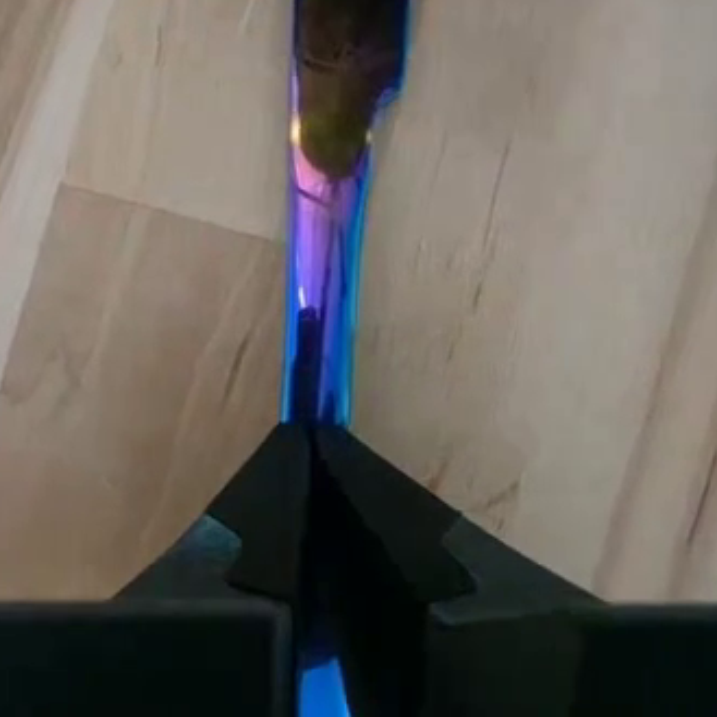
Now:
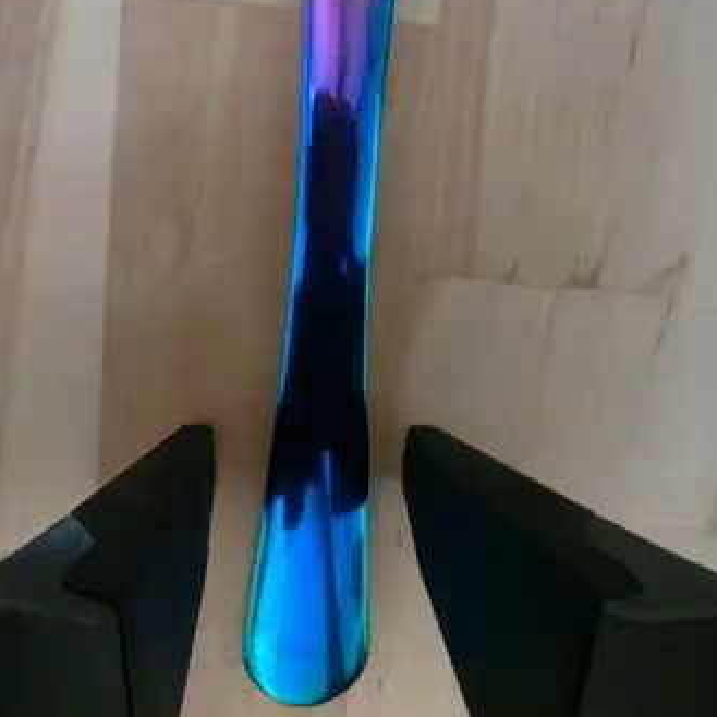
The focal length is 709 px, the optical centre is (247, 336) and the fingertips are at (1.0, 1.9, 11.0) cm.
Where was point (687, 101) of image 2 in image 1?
[521, 347]
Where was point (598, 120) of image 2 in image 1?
[444, 348]
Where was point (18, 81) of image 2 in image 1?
out of view
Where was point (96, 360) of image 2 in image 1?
out of view
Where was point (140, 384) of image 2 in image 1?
[1, 512]
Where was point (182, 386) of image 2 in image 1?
[38, 520]
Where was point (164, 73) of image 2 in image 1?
[79, 250]
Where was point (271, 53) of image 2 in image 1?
[171, 251]
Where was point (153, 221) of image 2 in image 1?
[45, 367]
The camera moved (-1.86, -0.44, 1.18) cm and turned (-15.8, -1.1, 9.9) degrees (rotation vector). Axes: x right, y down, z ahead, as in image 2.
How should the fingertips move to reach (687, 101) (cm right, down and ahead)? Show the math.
Match in image 1: (521, 347)
Lens distortion: small
Corrected for the turn = (521, 347) rotated by (15.8, 1.1, -9.9) degrees = (530, 95)
Shift in x = 530 − 687 = -157 px
Pixels from centre = 530 − 247 = 283 px
Depth = (focal length × move right − pixels from centre × move ahead) ÷ shift = (709 × (-1.86) − 283 × 1.18) ÷ (-157) = (-1318.74 − 333.94) ÷ (-157) = -1652.68 ÷ (-157) = 10.5 cm
Right of the camera = (x − centre x) × depth ÷ focal length = (687 − 247) × 10.5 ÷ 709 = 6.5 cm
Down from the camera = (y − centre y) × depth ÷ focal length = (101 − 336) × 10.5 ÷ 709 = -3.5 cm
From the fingertips = (right, down, depth) − fingertips = (6.5, -3.5, 10.5) − (1.0, 1.9, 11.0) = (5.5, -5.4, -0.5) cm
Is that point where the fingertips would close? no
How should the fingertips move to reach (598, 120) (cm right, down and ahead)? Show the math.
Match in image 1: (444, 348)
Lens distortion: small
Corrected for the turn = (444, 348) rotated by (15.8, 1.1, -9.9) degrees = (449, 111)
Shift in x = 449 − 598 = -149 px
Pixels from centre = 449 − 247 = 202 px
Depth = (focal length × move right − pixels from centre × move ahead) ÷ shift = (709 × (-1.86) − 202 × 1.18) ÷ (-149) = (-1318.74 − 238.36) ÷ (-149) = -1557.1 ÷ (-149) = 10.5 cm
Right of the camera = (x − centre x) × depth ÷ focal length = (598 − 247) × 10.5 ÷ 709 = 5.2 cm
Down from the camera = (y − centre y) × depth ÷ focal length = (120 − 336) × 10.5 ÷ 709 = -3.2 cm
From the fingertips = (right, down, depth) − fingertips = (5.2, -3.2, 10.5) − (1.0, 1.9, 11.0) = (4.2, -5.1, -0.5) cm
Is that point where the fingertips would close? no
